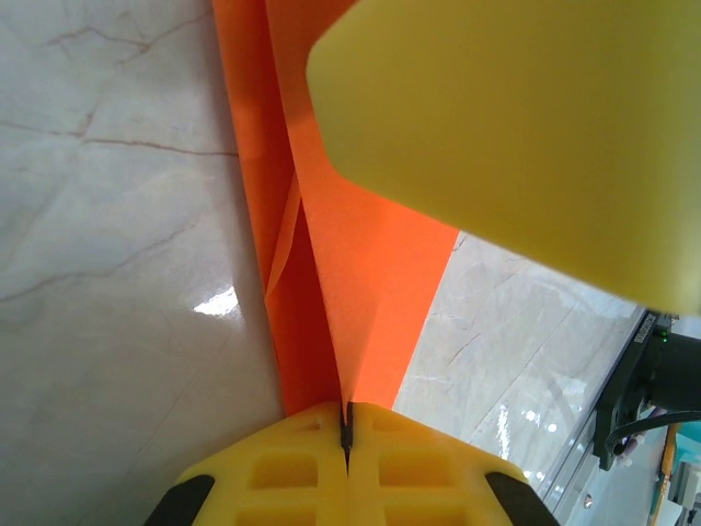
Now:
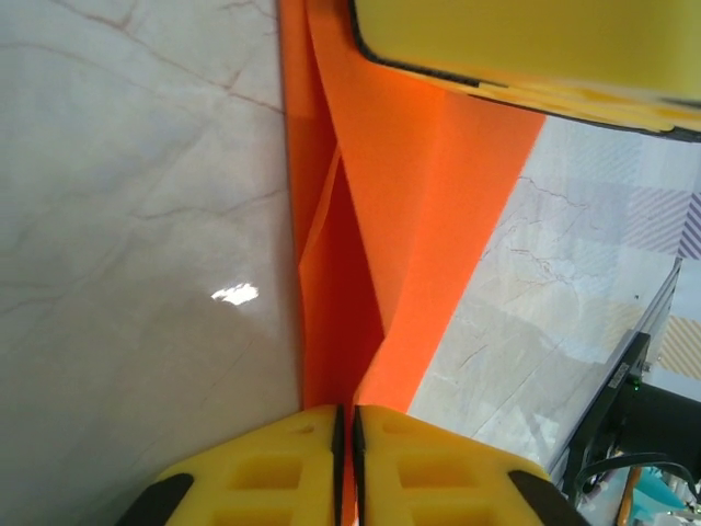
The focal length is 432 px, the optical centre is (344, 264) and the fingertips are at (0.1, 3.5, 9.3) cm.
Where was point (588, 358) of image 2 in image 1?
[610, 313]
